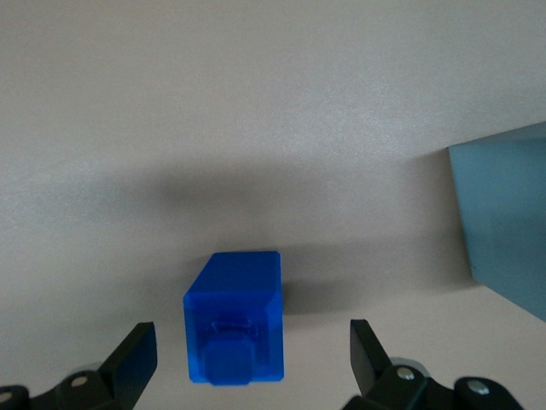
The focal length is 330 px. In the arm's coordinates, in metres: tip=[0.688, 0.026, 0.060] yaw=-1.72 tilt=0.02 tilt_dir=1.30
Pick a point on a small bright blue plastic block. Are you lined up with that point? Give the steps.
Small bright blue plastic block: at (234, 299)
Where the gripper would land: (256, 318)
Gap right in the picture ≈ -0.011 m
Gap up in the picture ≈ 0.011 m
Picture right, in the arm's axes = (cos(yaw), sin(yaw)) = (cos(-1.72), sin(-1.72)) = (-0.149, -0.989)
Picture up, in the arm's axes = (-sin(yaw), cos(yaw)) = (0.989, -0.149)
Move = gap right × picture right + gap up × picture up = -0.011 × (-0.149, -0.989) + 0.011 × (0.989, -0.149) = (0.013, 0.009) m
Goal = tip + move = (0.688, 0.026) + (0.013, 0.009) = (0.701, 0.035) m
Distance to move = √(0.013² + 0.009²) = 0.016 m
Lined up (within 0.02 m)? 0.016 < 0.02, so yes
